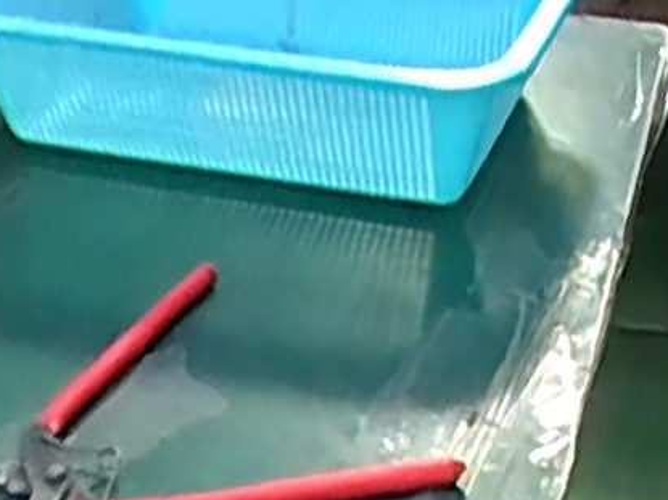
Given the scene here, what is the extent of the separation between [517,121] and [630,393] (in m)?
0.99

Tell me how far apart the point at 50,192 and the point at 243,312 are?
4.89 inches

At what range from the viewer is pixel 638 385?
150.0 centimetres

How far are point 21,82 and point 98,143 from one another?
0.04 meters

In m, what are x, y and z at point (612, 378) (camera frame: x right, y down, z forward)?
(0.334, 0.155, 1.521)

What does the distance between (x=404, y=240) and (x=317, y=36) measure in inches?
7.30

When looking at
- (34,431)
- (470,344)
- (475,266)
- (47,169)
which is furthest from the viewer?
(47,169)

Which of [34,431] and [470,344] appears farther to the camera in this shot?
[470,344]

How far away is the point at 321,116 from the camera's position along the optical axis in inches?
19.71

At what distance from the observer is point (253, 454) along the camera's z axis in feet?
1.35

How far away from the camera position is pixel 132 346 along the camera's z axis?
45.0 cm

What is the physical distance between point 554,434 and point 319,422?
0.251 ft

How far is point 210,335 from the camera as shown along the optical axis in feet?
1.52

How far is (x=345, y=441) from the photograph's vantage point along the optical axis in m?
0.41

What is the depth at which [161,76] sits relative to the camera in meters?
0.52

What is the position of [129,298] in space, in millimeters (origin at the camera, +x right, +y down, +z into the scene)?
(-74, 17, 474)

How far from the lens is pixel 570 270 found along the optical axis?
485mm

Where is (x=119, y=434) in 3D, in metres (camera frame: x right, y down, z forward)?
(-0.068, 0.059, 0.417)

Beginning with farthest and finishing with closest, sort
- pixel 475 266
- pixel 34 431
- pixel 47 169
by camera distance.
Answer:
pixel 47 169
pixel 475 266
pixel 34 431

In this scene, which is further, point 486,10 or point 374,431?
point 486,10

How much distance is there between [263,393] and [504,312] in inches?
3.87

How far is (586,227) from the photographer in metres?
0.51

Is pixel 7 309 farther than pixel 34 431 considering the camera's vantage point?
Yes
